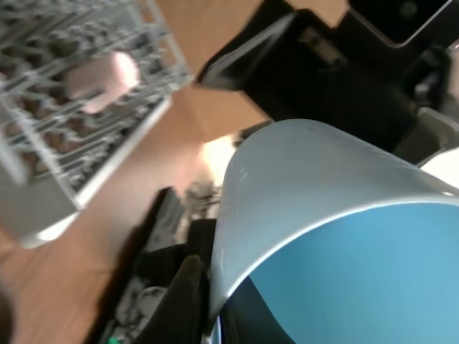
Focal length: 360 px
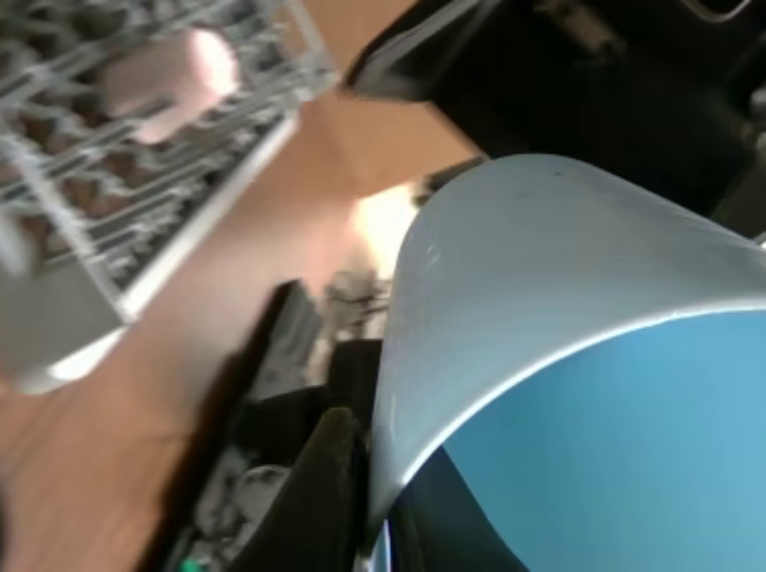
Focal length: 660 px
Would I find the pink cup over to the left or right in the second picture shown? Left.
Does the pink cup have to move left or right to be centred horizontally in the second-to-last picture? Right.
